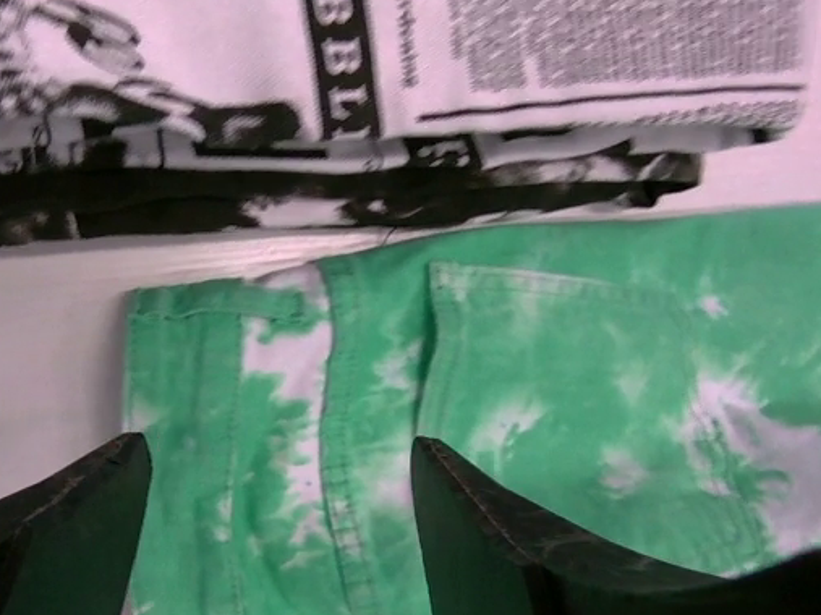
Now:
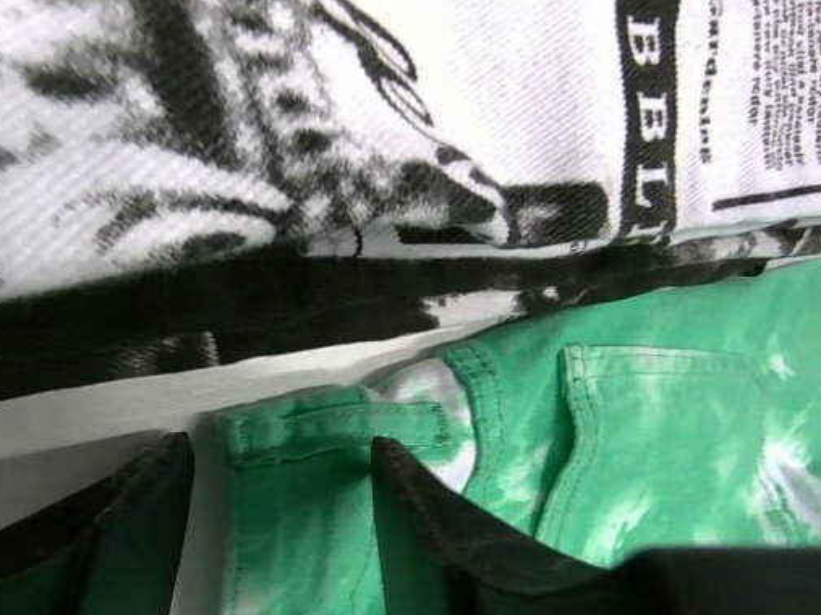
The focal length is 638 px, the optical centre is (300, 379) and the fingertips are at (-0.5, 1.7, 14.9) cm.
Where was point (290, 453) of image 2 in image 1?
[172, 313]
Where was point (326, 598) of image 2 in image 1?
[200, 421]
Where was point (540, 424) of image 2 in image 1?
[412, 324]
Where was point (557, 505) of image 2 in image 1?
[432, 395]
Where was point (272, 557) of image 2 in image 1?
[157, 385]
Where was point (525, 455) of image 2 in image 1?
[399, 349]
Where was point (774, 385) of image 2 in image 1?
[701, 322]
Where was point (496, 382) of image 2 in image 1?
[353, 280]
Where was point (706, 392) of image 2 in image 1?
[599, 315]
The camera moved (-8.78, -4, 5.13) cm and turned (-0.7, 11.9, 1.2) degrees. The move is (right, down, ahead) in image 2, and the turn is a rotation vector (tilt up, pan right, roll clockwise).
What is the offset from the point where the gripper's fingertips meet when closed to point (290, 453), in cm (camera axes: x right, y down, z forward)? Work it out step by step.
Same point in image 1: (172, 313)
Lens distortion: small
With the camera's turn undone = (172, 313) rotated by (0.7, -11.9, -1.2) degrees = (24, 305)
Shift in x = 24 - 290 = -266 px
Pixels from centre = 24 - 300 = -276 px
Depth = (focal length * move right - pixels from centre * move ahead) / shift = (638 * (-8.78) - (-276) * 5.13) / (-266) = (-5601.64 - (-1415.88)) / (-266) = -4185.76 / (-266) = 15.7 cm
Right of the camera = (x - centre x) * depth / focal length = (290 - 300) * 15.7 / 638 = -0.2 cm
Down from the camera = (y - centre y) * depth / focal length = (453 - 379) * 15.7 / 638 = 1.8 cm
Offset = (right, down, depth) - fingertips = (-0.2, 1.8, 15.7) - (-0.5, 1.7, 14.9) = (0.3, 0.1, 0.8) cm
If I closed now, would that point be between the fingertips? yes
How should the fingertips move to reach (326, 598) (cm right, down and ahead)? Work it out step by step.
Same point in image 1: (200, 421)
Lens distortion: small
With the camera's turn undone = (200, 421) rotated by (0.7, -11.9, -1.2) degrees = (59, 419)
Shift in x = 59 - 326 = -267 px
Pixels from centre = 59 - 300 = -241 px
Depth = (focal length * move right - pixels from centre * move ahead) / shift = (638 * (-8.78) - (-241) * 5.13) / (-267) = (-5601.64 - (-1236.33)) / (-267) = -4365.31 / (-267) = 16.3 cm
Right of the camera = (x - centre x) * depth / focal length = (326 - 300) * 16.3 / 638 = 0.7 cm
Down from the camera = (y - centre y) * depth / focal length = (598 - 379) * 16.3 / 638 = 5.6 cm
Offset = (right, down, depth) - fingertips = (0.7, 5.6, 16.3) - (-0.5, 1.7, 14.9) = (1.2, 3.9, 1.4) cm
If I closed now, would that point be between the fingertips? no
